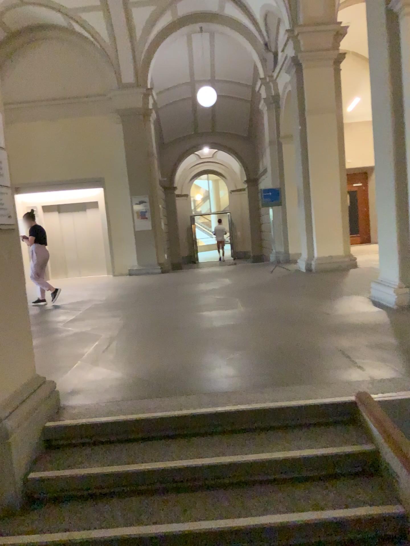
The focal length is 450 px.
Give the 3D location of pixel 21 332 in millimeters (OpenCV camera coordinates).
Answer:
(-1071, 357, 2637)

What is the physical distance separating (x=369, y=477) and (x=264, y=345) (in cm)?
175

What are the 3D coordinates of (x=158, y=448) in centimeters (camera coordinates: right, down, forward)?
(-26, 97, 249)

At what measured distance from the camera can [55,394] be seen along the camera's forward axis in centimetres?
286

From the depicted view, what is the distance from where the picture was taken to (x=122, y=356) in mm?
3945

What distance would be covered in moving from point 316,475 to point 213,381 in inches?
39.1

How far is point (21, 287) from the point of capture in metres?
2.71

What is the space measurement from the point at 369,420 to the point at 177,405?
3.64 ft

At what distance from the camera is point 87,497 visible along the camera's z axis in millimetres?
2328

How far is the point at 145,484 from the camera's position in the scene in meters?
2.36

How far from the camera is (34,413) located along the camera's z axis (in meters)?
2.52

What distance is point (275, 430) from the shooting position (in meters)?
2.58

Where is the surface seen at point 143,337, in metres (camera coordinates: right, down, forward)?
(-0.63, 0.66, 4.57)

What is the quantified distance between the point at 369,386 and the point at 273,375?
65 cm

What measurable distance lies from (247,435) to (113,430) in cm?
77

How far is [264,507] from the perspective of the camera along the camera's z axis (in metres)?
2.13

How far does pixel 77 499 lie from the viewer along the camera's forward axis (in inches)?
91.3
